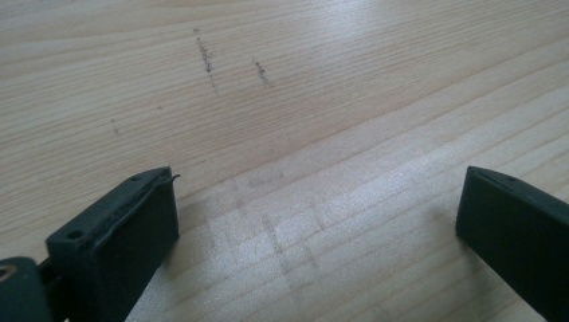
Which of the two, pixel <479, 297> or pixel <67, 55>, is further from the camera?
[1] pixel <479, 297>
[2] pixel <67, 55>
[2]
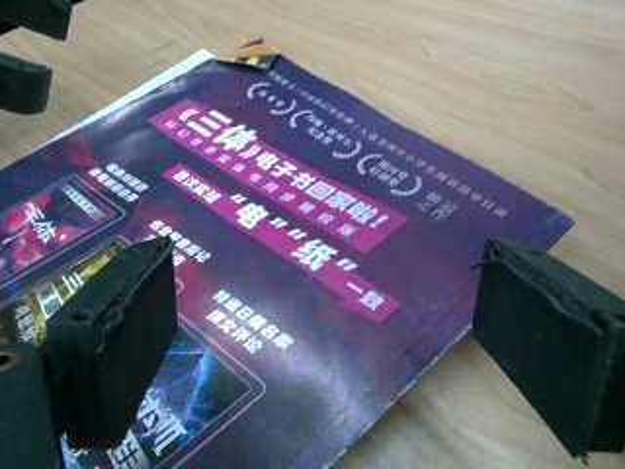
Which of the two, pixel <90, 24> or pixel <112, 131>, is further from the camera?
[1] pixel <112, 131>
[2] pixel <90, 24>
[2]
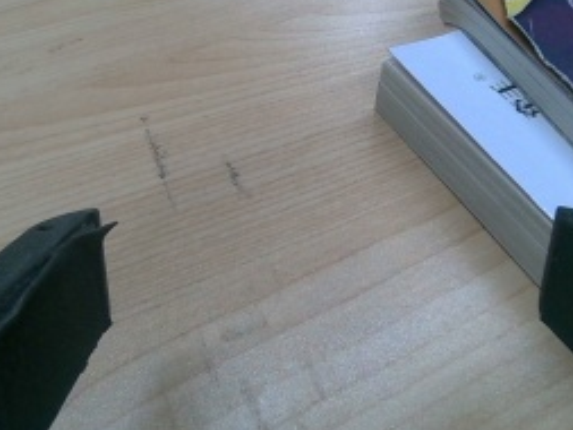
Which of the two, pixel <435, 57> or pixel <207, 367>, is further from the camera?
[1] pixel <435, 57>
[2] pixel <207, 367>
[1]
